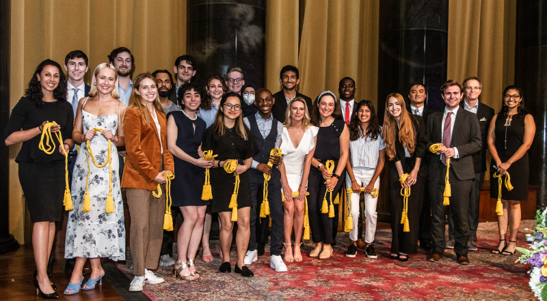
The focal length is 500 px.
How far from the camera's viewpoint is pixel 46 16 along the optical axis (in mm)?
5805

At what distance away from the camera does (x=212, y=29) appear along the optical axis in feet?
19.2

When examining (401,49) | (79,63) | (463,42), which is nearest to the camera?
(79,63)

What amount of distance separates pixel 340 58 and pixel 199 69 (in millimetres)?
3032

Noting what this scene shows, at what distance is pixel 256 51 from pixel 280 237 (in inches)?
97.7

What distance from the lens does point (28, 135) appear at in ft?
11.5

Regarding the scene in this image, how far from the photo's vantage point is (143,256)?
146 inches

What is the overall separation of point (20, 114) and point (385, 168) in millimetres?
4839

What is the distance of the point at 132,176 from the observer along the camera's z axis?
3.60 m

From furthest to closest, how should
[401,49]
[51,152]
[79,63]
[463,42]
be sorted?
[463,42] → [401,49] → [79,63] → [51,152]

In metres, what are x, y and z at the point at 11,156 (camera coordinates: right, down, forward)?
(-2.83, 0.07, 5.38)

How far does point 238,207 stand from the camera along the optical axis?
4.18 m

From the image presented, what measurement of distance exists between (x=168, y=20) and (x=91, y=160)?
3581 mm

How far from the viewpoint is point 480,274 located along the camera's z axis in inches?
172

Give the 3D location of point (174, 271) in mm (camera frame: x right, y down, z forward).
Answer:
(-814, 997, 4086)

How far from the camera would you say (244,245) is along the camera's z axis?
4219 mm

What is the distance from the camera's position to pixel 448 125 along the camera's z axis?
480 cm

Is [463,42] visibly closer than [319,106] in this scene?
No

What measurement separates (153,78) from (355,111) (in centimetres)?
223

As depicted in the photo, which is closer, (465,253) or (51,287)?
(51,287)

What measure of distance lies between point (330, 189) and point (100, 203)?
2133 millimetres

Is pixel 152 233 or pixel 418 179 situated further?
pixel 418 179

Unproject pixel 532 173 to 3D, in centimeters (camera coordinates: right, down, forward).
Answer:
(408, 37, 779)
